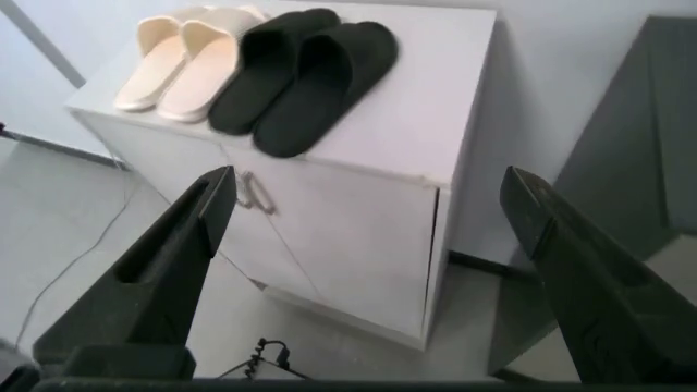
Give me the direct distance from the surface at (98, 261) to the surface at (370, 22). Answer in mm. roughly 1077mm
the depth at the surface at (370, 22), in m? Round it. Depth: 0.42m.
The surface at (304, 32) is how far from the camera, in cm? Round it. Roughly 40cm from the viewpoint.
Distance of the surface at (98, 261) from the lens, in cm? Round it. About 106cm from the camera.
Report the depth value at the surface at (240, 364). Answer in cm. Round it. It's roughly 86cm from the lens.
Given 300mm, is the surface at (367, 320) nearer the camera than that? No
